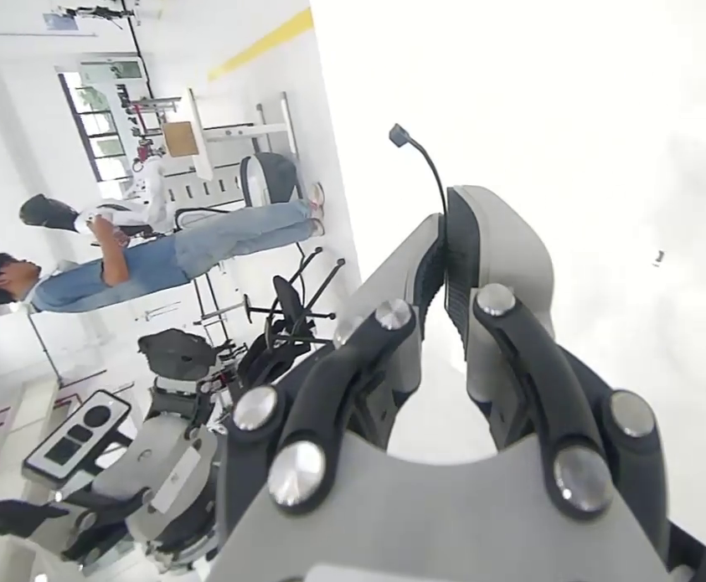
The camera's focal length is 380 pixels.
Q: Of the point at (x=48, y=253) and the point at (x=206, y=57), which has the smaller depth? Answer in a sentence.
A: From the camera's viewpoint, the closer of the point at (x=48, y=253) and the point at (x=206, y=57) is the point at (x=206, y=57).
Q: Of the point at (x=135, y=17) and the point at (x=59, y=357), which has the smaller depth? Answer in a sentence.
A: From the camera's viewpoint, the closer of the point at (x=135, y=17) and the point at (x=59, y=357) is the point at (x=135, y=17).
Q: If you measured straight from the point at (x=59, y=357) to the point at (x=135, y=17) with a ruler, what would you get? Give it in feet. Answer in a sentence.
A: The vector from the point at (x=59, y=357) to the point at (x=135, y=17) has a length of 16.0 ft.
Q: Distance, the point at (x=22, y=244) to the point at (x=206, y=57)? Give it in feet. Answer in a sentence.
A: Measured point to point, the point at (x=22, y=244) and the point at (x=206, y=57) are 11.7 ft apart.
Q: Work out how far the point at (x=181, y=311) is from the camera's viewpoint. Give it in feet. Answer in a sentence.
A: Measured from the camera, the point at (x=181, y=311) is 20.8 ft away.
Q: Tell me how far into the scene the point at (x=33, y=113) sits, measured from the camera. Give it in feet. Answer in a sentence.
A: From the viewpoint of this photo, the point at (x=33, y=113) is 18.3 ft away.
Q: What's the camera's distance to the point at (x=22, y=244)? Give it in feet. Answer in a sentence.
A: Along the camera's viewing axis, the point at (x=22, y=244) is 19.3 ft out.
